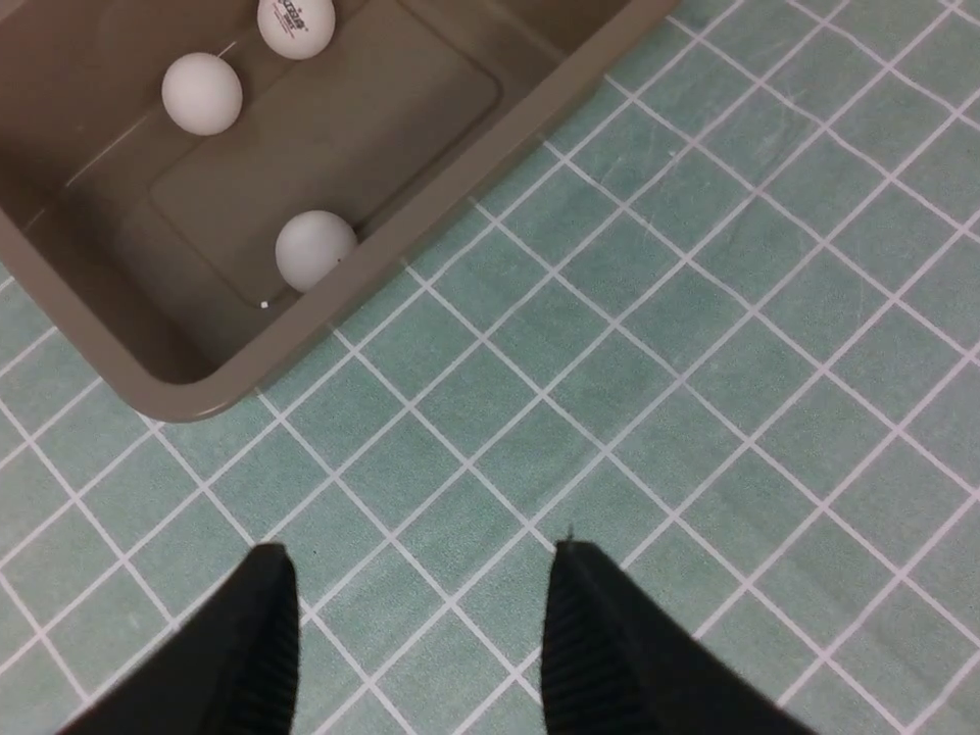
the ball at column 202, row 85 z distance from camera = 452 mm.
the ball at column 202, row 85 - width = 39 mm.
